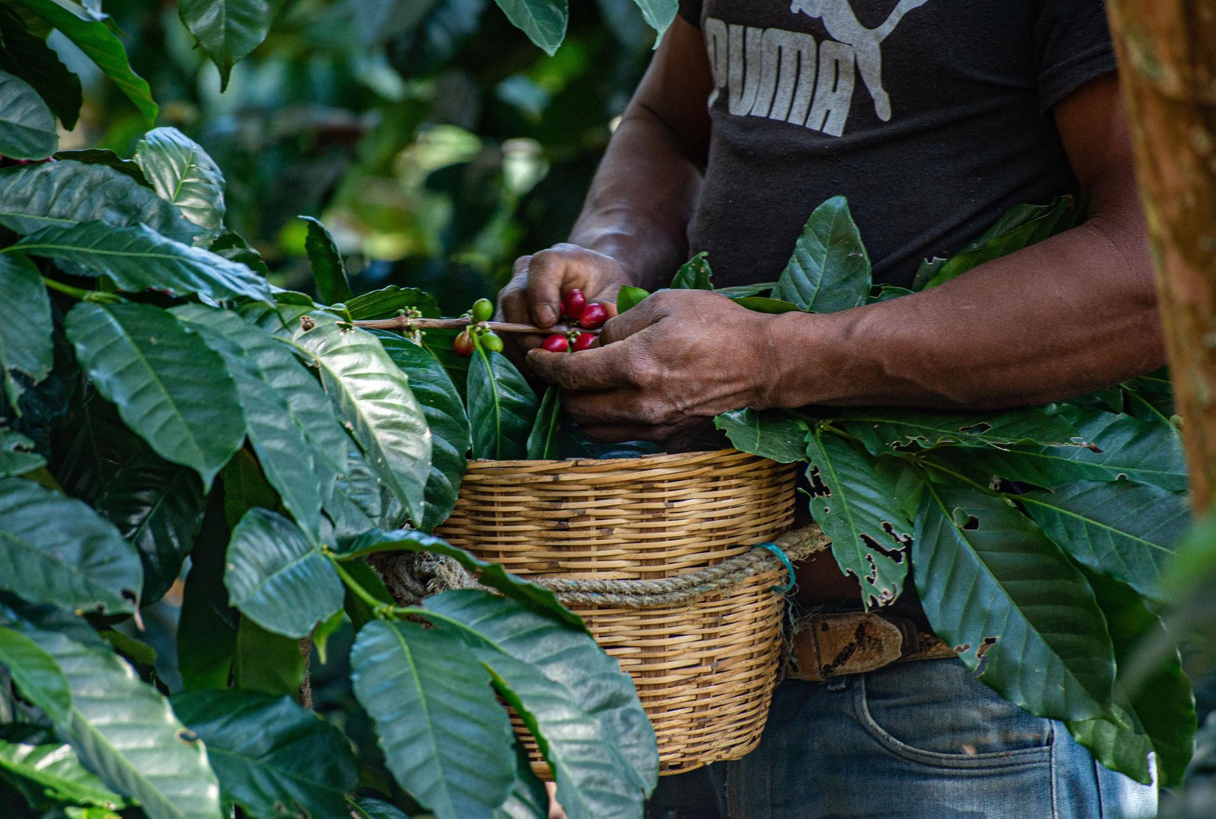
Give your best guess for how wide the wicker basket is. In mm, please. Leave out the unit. 235
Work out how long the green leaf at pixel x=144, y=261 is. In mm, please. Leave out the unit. 137
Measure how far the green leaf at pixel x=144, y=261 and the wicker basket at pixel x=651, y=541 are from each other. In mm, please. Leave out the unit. 349
